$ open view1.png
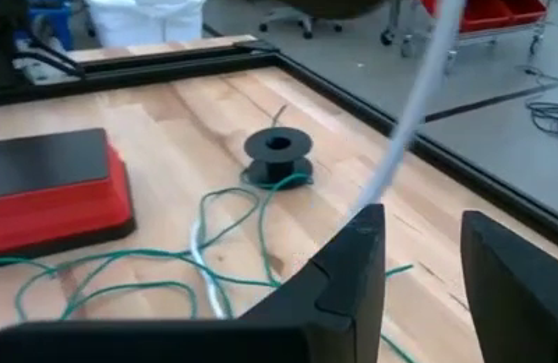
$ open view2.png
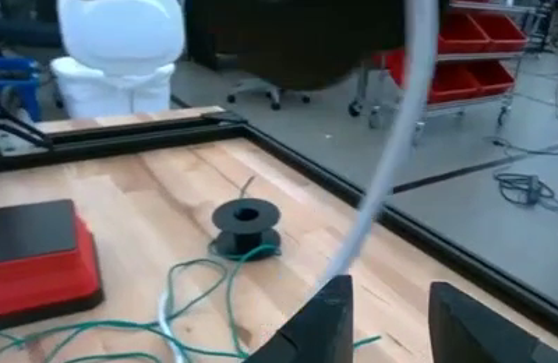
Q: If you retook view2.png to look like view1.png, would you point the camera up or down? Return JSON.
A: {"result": "down"}
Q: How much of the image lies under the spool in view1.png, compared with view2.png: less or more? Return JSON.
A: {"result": "more"}
